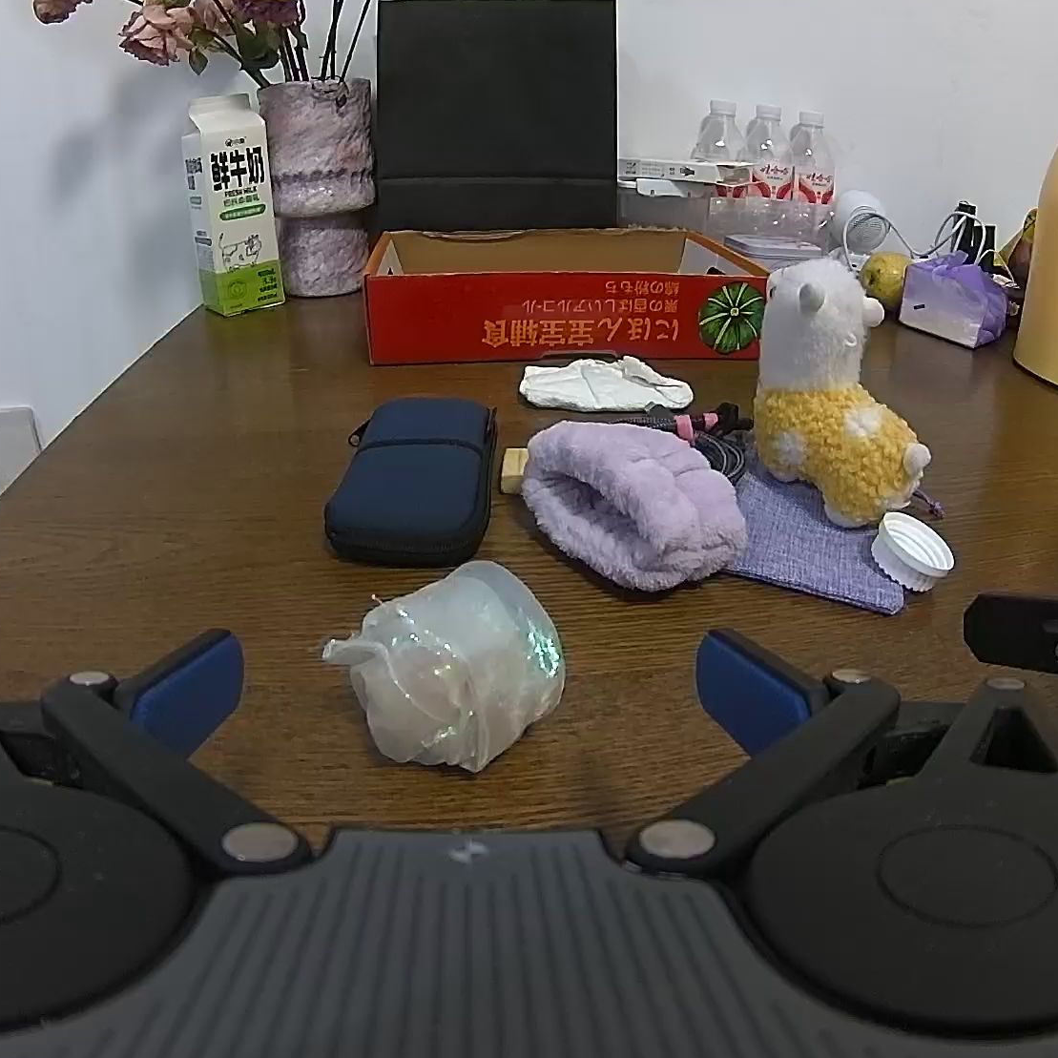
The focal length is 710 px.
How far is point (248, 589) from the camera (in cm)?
29.8
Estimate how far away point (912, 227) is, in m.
0.828
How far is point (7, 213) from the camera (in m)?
0.792
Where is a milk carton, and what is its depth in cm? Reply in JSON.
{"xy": [227, 178], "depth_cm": 64.9}
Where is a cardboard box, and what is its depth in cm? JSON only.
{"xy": [546, 290], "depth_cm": 51.7}
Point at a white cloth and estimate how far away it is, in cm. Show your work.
Position in the image: (593, 385)
Opposite edges: (520, 384), (688, 384)
Apparent size = 688 - 520 = 168 px
Actual size ≈ 11.6 cm
Depth = focal length · actual size / apparent size = 710 · 11.6 / 168 = 49.0 cm
